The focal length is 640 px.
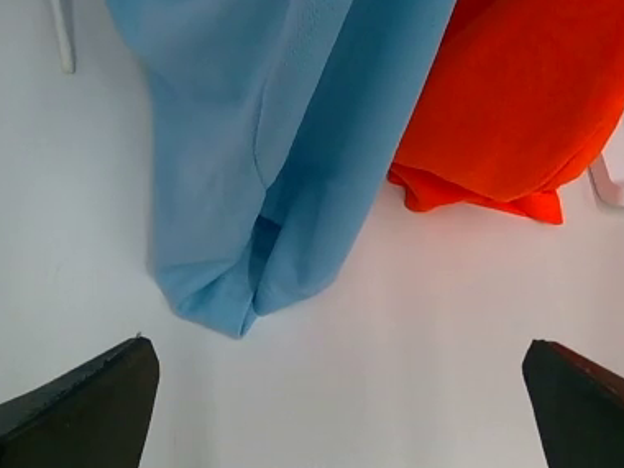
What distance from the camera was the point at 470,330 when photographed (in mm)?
425

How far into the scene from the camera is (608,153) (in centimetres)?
49.7

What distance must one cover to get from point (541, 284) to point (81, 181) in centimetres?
32.1

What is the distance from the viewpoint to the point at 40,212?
397 millimetres

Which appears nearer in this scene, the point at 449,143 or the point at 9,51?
the point at 449,143

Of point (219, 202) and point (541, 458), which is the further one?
point (541, 458)

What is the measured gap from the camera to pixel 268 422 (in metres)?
0.372

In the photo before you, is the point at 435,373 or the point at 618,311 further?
the point at 618,311

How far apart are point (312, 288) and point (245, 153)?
119 mm

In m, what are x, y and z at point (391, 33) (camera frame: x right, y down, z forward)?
(0.029, -0.073, 0.238)

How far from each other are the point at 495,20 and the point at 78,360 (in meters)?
0.284

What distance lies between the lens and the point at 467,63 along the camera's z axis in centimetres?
32.5

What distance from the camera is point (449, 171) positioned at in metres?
0.392

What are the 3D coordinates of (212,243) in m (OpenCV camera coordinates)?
(-0.053, 0.006, 0.352)

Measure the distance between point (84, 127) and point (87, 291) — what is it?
113 mm

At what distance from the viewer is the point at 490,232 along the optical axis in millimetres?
464

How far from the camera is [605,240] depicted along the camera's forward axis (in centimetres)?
48.5

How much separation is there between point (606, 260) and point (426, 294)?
0.158 m

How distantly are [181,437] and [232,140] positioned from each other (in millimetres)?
171

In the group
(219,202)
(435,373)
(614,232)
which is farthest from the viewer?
(614,232)

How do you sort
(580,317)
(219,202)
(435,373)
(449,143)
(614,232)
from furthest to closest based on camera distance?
(614,232) → (580,317) → (435,373) → (449,143) → (219,202)

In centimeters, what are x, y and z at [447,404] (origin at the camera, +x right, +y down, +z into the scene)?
(8.7, 10.9, 39.9)

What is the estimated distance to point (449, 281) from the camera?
0.438 m
